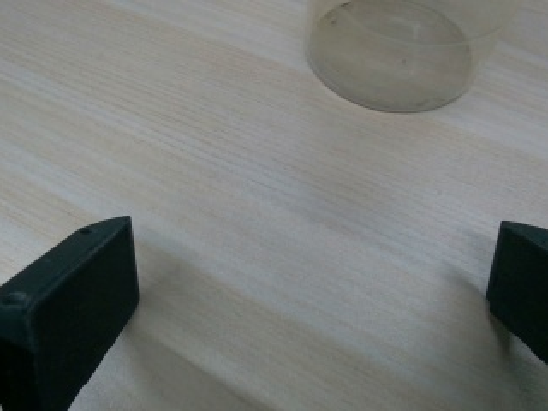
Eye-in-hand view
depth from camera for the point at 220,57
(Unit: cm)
about 13.9 centimetres
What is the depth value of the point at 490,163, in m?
about 0.117 metres
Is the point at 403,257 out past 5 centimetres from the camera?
yes
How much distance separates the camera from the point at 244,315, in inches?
about 3.8 inches
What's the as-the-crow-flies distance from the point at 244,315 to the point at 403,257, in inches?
about 1.8 inches
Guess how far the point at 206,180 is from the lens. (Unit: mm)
about 115 millimetres
